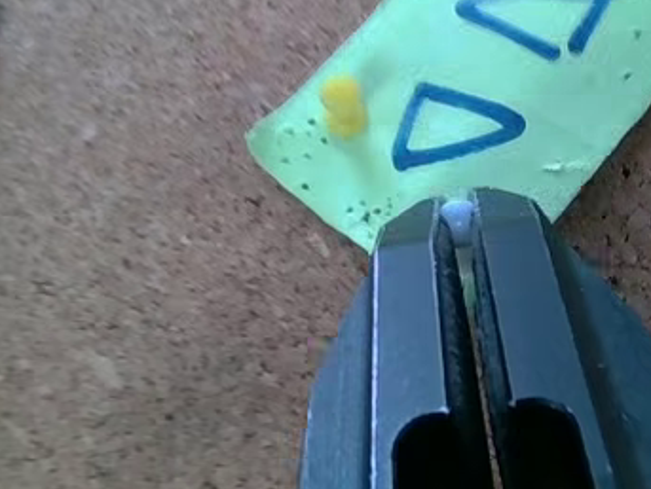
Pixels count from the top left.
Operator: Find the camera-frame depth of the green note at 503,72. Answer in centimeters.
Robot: Approximately 12.9 centimeters.
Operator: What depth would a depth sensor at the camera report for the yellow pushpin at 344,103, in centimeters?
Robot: Estimated at 13.4 centimeters.
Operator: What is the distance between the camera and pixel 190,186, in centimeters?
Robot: The depth is 13.9 centimeters.
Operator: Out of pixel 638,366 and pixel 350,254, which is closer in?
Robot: Pixel 638,366.
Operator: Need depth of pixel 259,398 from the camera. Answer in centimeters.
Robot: Somewhere near 12.3 centimeters.
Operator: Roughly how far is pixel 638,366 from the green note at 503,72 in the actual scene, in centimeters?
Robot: I'd say 7.5 centimeters.
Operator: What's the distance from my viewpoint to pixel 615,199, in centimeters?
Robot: Around 11.8 centimeters.
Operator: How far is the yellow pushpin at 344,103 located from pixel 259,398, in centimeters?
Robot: About 5.3 centimeters.
